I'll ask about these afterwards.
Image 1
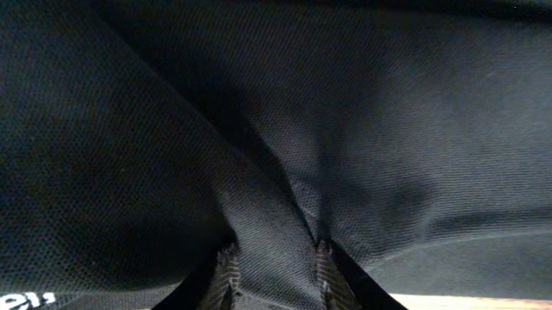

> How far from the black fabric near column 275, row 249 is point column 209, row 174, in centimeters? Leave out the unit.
3
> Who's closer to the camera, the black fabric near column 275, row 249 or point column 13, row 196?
point column 13, row 196
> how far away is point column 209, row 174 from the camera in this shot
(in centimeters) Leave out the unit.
9
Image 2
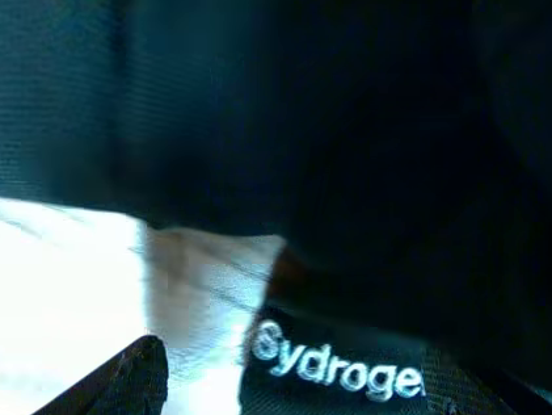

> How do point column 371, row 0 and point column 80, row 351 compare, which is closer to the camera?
point column 371, row 0
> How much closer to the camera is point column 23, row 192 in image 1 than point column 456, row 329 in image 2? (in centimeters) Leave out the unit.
3
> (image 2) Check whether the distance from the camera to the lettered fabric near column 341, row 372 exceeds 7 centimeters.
yep
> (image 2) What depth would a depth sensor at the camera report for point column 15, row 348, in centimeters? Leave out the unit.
11
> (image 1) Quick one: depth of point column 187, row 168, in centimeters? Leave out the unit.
8
